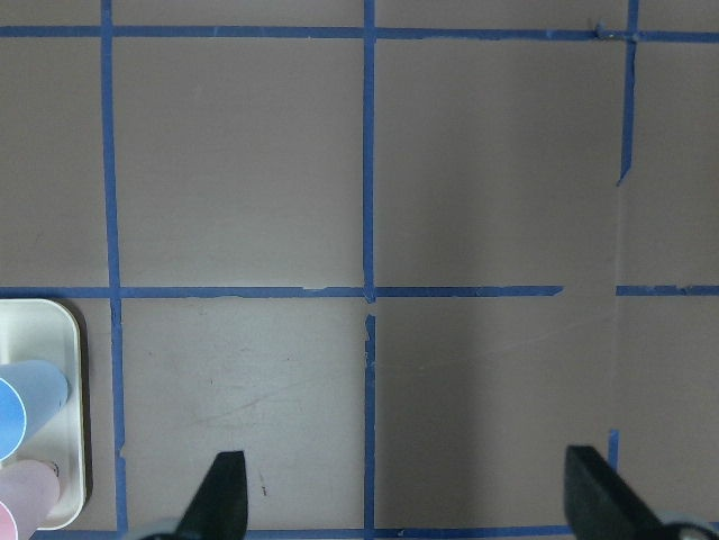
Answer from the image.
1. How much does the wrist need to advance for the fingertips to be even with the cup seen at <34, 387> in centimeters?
approx. 26.9 cm
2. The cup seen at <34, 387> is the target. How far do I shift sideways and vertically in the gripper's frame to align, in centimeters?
left by 29.2 cm / down by 7.1 cm
